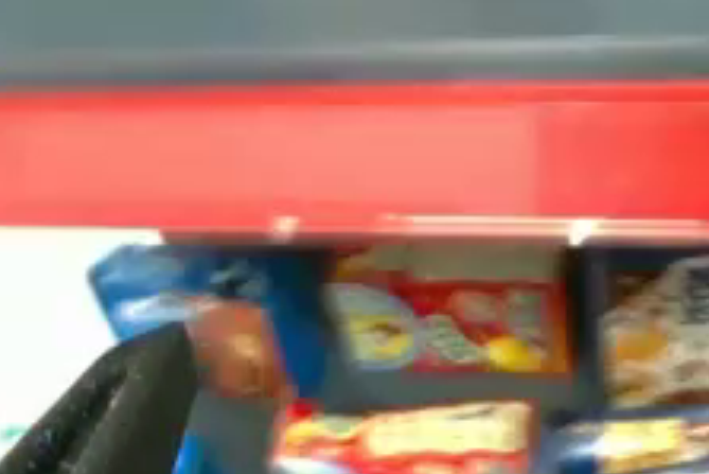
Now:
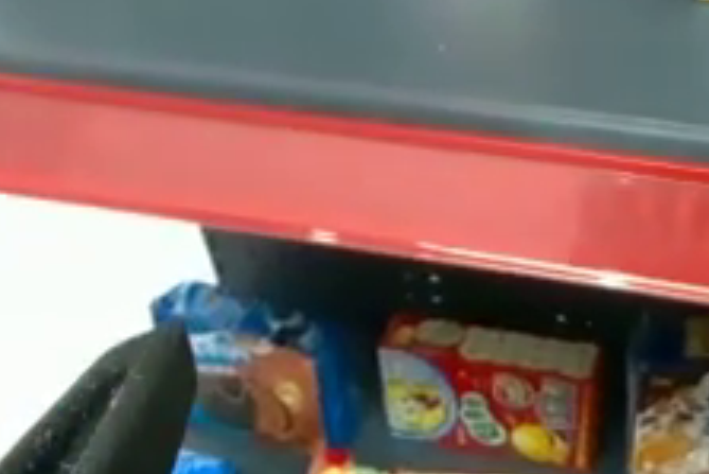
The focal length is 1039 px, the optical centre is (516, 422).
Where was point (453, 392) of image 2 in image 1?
[415, 317]
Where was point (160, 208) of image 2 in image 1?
[23, 215]
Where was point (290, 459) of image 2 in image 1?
[256, 412]
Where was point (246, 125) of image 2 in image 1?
[93, 110]
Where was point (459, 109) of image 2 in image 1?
[328, 54]
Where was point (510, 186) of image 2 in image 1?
[401, 134]
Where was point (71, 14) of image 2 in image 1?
out of view
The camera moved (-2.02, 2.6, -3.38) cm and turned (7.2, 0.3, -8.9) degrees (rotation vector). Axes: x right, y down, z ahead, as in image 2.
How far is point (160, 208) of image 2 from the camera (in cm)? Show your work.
In image 1: (23, 215)
Lens distortion: small
With the camera's turn undone = (23, 215) rotated by (-7.2, -0.3, 8.9) degrees = (54, 275)
Disparity in x = 54 − 160 = -106 px
Pixels from centre = 54 − 516 = -462 px
Depth = (focal length × move right − pixels from centre × move ahead) / disparity = (1039 × (-2.02) − (-462) × (-3.38)) / (-106) = (-2098.78 − 1561.56) / (-106) = -3660.34 / (-106) = 34.5 cm
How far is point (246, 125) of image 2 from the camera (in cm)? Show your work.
In image 1: (93, 110)
Lens distortion: small
With the camera's turn undone = (93, 110) rotated by (-7.2, -0.3, 8.9) degrees = (142, 187)
Disparity in x = 142 − 246 = -104 px
Pixels from centre = 142 − 516 = -374 px
Depth = (focal length × move right − pixels from centre × move ahead) / disparity = (1039 × (-2.02) − (-374) × (-3.38)) / (-104) = (-2098.78 − 1264.12) / (-104) = -3362.9 / (-104) = 32.3 cm
